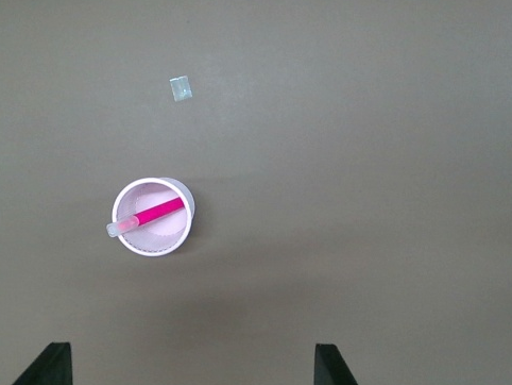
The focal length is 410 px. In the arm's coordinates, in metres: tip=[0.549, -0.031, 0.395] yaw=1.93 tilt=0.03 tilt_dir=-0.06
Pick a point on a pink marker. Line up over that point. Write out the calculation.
Pink marker: pixel (129, 223)
Going straight down, the gripper lands at: (217, 209)
Offset right in the picture: about -0.104 m
Offset up in the picture: about -0.006 m
Picture right, in the arm's axes = (cos(yaw), sin(yaw)) = (cos(1.93), sin(1.93)) = (-0.352, 0.936)
Picture up, in the arm's axes = (-sin(yaw), cos(yaw)) = (-0.936, -0.352)
Move = offset right * picture right + offset up * picture up = -0.104 * (-0.352, 0.936) + (-0.006) * (-0.936, -0.352) = (0.042, -0.095) m
Target = tip + move = (0.549, -0.031) + (0.042, -0.095) = (0.591, -0.126) m
Length of the move = sqrt(0.042^2 + (-0.095)^2) = 0.104 m
Lined up already (within 0.02 m)? 0.104 >= 0.02, so no
